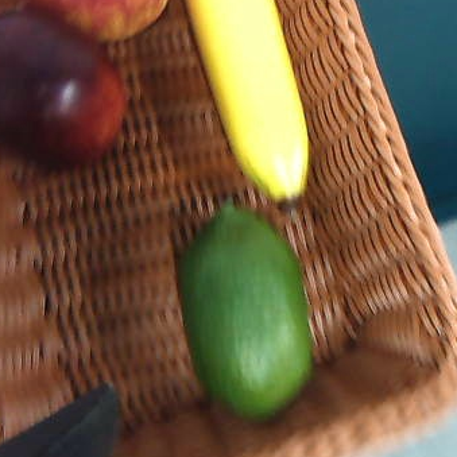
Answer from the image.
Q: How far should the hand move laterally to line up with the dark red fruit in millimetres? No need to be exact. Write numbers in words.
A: Left: one hundred four millimetres.
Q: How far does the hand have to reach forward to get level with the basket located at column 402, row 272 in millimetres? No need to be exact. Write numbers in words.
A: One hundred thirty-five millimetres.
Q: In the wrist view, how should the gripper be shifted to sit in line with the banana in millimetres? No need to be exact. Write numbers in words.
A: Left: thirty-four millimetres and up: fifty-seven millimetres.
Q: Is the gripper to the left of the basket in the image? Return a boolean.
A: True
